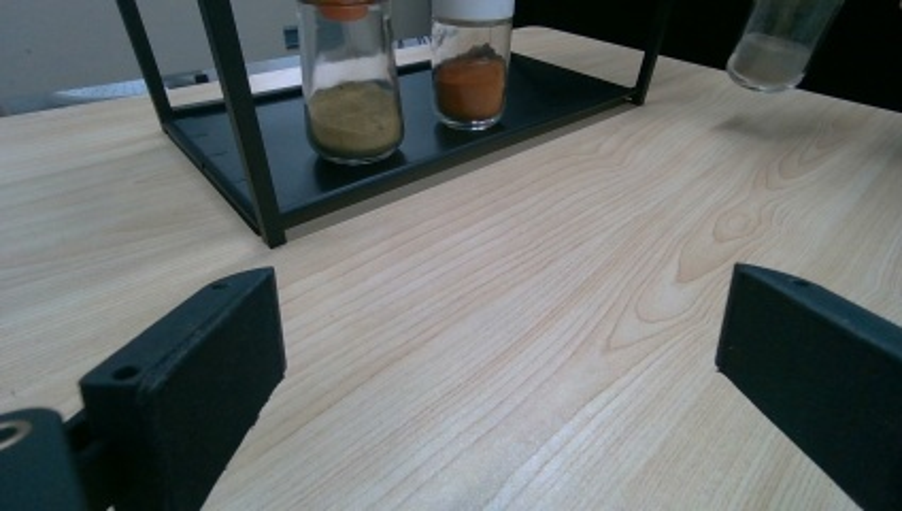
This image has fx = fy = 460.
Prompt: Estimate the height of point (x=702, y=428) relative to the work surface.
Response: 0.000m

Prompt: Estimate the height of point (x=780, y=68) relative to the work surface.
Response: 0.058m

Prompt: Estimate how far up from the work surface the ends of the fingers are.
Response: 0.081m

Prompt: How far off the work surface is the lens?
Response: 0.155m

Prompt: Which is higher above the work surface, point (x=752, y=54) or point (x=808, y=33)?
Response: Point (x=808, y=33)

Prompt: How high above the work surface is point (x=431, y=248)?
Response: 0.000m

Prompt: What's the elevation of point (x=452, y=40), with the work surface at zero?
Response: 0.076m

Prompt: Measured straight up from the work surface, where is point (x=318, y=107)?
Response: 0.051m

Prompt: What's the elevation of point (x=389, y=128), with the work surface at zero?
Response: 0.035m

